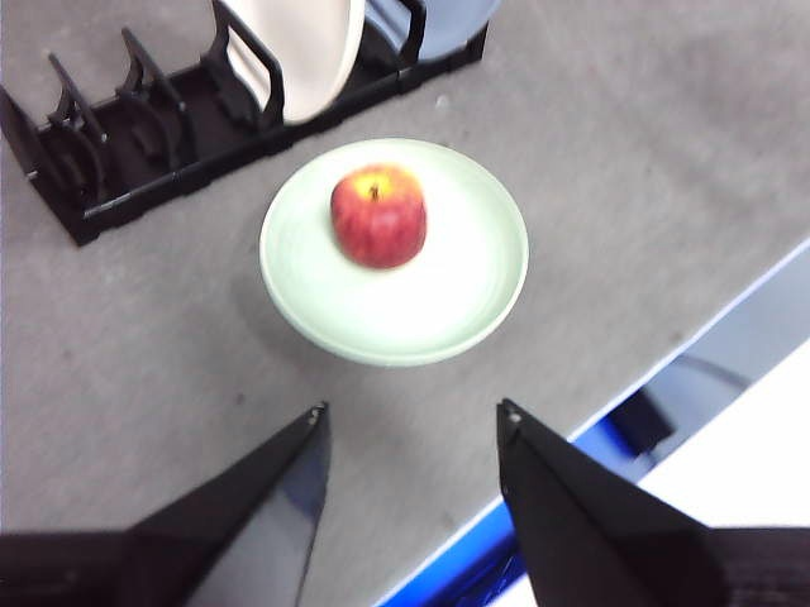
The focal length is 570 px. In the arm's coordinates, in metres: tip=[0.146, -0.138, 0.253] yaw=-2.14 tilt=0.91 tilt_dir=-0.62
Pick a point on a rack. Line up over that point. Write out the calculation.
Rack: pixel (105, 161)
Going straight down, the gripper lands at: (388, 568)
Offset right in the picture ≈ -0.230 m
Offset up in the picture ≈ 0.289 m
Picture right, in the arm's axes = (cos(yaw), sin(yaw)) = (cos(-2.14), sin(-2.14)) = (-0.539, -0.842)
Picture up, in the arm's axes = (-sin(yaw), cos(yaw)) = (0.842, -0.539)
Move = offset right · picture right + offset up · picture up = -0.230 · (-0.539, -0.842) + 0.289 · (0.842, -0.539) = (0.367, 0.038) m
Goal = tip + move = (0.146, -0.138) + (0.367, 0.038) = (0.513, -0.100) m
Distance to move = √(0.367² + 0.038²) = 0.369 m
Lined up to begin with (within 0.02 m)? 0.369 ≥ 0.02, so no
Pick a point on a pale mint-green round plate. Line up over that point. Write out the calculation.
Pale mint-green round plate: pixel (418, 312)
Going straight down, the gripper lands at: (388, 568)
Offset right in the picture ≈ 0.017 m
Offset up in the picture ≈ 0.171 m
Picture right, in the arm's axes = (cos(yaw), sin(yaw)) = (cos(-2.14), sin(-2.14)) = (-0.539, -0.842)
Picture up, in the arm's axes = (-sin(yaw), cos(yaw)) = (0.842, -0.539)
Move = offset right · picture right + offset up · picture up = 0.017 · (-0.539, -0.842) + 0.171 · (0.842, -0.539) = (0.135, -0.106) m
Goal = tip + move = (0.146, -0.138) + (0.135, -0.106) = (0.281, -0.244) m
Distance to move = √(0.135² + (-0.106)²) = 0.172 m
Lined up to begin with (within 0.02 m)? 0.172 ≥ 0.02, so no
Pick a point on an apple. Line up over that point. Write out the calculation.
Apple: pixel (377, 201)
Going straight down, the gripper lands at: (388, 568)
Offset right in the picture ≈ -0.015 m
Offset up in the picture ≈ 0.223 m
Picture right, in the arm's axes = (cos(yaw), sin(yaw)) = (cos(-2.14), sin(-2.14)) = (-0.539, -0.842)
Picture up, in the arm's axes = (-sin(yaw), cos(yaw)) = (0.842, -0.539)
Move = offset right · picture right + offset up · picture up = -0.015 · (-0.539, -0.842) + 0.223 · (0.842, -0.539) = (0.196, -0.108) m
Goal = tip + move = (0.146, -0.138) + (0.196, -0.108) = (0.342, -0.246) m
Distance to move = √(0.196² + (-0.108)²) = 0.224 m
Lined up to begin with (within 0.02 m)? 0.224 ≥ 0.02, so no
